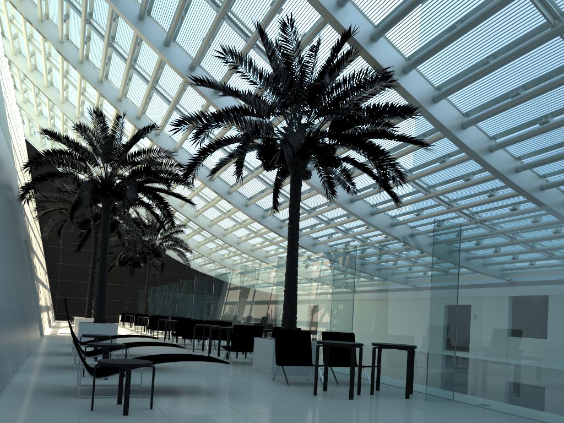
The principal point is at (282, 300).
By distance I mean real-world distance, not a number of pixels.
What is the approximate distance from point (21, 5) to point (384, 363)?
19.4m

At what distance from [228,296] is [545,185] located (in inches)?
408

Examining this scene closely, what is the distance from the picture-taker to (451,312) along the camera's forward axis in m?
7.12

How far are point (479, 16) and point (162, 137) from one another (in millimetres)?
14691

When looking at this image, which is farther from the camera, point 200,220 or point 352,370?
point 200,220

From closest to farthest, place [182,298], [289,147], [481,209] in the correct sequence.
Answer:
[289,147] < [481,209] < [182,298]

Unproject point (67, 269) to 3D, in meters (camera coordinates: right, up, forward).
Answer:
(-16.01, 2.33, 35.83)

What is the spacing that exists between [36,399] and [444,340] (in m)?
5.42

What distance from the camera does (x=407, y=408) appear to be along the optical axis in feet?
20.2

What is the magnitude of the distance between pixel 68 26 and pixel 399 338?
1785 centimetres

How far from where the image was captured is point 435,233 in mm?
7011

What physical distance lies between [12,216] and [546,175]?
13.2 m

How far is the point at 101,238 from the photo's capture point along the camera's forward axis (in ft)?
45.1

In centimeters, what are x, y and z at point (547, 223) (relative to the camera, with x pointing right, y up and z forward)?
(326, 95, 591)

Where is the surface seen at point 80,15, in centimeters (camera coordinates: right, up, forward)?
(-684, 966, 1626)

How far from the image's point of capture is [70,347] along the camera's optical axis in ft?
40.8

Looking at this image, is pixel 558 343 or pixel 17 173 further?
pixel 17 173

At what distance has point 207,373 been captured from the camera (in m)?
8.70

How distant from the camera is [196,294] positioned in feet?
65.5

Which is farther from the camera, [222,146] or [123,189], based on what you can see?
[123,189]

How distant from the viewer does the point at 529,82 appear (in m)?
9.60

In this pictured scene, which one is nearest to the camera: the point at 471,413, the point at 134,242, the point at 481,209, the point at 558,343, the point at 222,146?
the point at 558,343

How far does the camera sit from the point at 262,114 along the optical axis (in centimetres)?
946
